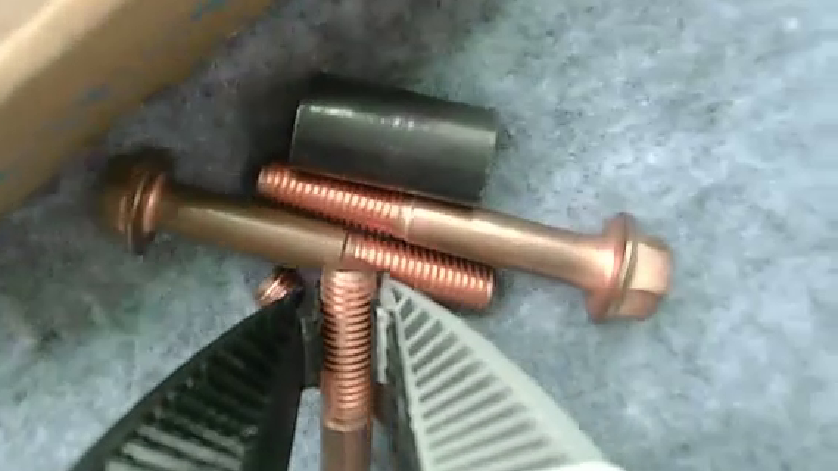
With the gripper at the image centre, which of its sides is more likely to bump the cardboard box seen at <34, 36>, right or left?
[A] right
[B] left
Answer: B
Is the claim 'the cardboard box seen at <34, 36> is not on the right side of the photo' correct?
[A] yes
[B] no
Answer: A
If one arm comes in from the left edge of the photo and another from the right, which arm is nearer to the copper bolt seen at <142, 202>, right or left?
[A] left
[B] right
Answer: A
